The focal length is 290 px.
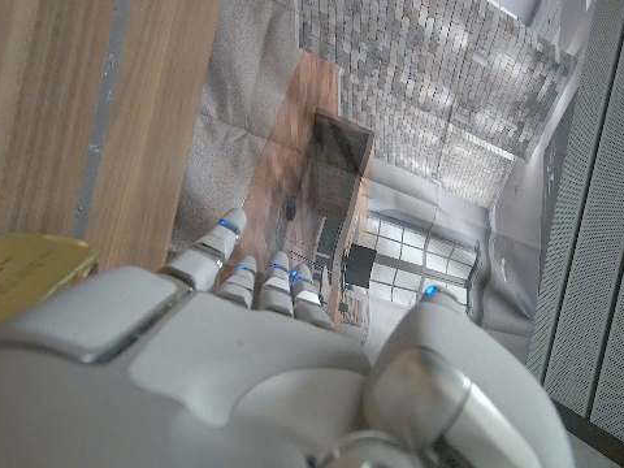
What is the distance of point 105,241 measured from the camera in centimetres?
28.3

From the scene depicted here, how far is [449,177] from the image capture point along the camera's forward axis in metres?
0.61

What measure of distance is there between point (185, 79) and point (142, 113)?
124 millimetres

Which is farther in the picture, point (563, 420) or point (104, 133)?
point (563, 420)

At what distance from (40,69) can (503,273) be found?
0.78 m

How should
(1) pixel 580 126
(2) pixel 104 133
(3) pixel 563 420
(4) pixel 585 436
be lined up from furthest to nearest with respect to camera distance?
1. (1) pixel 580 126
2. (3) pixel 563 420
3. (4) pixel 585 436
4. (2) pixel 104 133

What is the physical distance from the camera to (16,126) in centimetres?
16.4

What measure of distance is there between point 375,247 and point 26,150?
502 mm

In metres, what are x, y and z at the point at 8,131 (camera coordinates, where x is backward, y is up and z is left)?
(-0.160, 0.048, 0.153)

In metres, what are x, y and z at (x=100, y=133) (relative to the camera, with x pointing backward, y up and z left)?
(-0.239, 0.072, 0.163)

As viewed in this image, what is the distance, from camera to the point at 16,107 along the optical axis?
0.16 metres

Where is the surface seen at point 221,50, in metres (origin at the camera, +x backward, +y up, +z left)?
(-0.506, 0.286, 0.150)

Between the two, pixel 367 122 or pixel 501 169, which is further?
pixel 501 169

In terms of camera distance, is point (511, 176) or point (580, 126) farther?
point (580, 126)

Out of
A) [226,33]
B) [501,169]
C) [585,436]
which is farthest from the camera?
[585,436]

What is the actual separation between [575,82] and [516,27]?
20.8 cm

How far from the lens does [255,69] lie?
52.1 centimetres

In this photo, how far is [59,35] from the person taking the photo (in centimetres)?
17.9

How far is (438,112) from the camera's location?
60.3 cm

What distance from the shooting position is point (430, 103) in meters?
0.60

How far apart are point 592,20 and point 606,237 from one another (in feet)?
2.69

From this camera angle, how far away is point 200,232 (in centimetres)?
50.9

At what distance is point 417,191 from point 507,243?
0.27 metres
